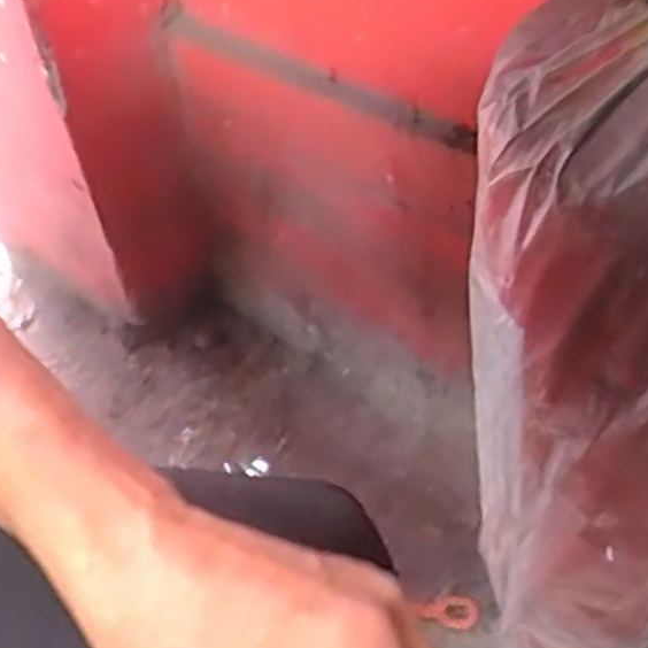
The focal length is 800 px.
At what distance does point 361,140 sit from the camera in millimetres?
553

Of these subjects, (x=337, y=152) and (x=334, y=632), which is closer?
(x=334, y=632)

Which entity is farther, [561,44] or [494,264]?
[494,264]

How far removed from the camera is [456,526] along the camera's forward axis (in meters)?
0.615

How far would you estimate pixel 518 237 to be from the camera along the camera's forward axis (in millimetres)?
247

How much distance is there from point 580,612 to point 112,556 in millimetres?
215

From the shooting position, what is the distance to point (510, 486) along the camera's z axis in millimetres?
373

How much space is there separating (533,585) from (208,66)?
43.5 cm

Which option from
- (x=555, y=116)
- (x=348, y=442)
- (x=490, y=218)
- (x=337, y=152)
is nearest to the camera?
(x=555, y=116)

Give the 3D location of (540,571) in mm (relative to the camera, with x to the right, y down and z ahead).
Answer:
(97, 110, 360)

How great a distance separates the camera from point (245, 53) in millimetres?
587

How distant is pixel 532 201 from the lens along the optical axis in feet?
0.778

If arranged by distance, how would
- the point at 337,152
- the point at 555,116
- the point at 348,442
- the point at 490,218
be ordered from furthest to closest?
the point at 348,442 → the point at 337,152 → the point at 490,218 → the point at 555,116

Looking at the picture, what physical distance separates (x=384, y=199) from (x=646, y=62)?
0.362 meters

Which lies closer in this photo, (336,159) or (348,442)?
(336,159)

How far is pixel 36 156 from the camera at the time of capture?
2.179 feet

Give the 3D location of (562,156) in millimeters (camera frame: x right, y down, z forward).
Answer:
(69, -49, 224)

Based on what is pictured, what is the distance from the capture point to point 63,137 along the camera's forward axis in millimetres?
606

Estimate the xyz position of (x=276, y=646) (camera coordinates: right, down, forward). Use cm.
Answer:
(-1.3, 9.8, 26.1)

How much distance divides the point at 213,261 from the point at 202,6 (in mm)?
232

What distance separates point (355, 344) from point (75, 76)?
29.9cm

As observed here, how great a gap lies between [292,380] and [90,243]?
20.5 cm

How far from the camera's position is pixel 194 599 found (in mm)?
270
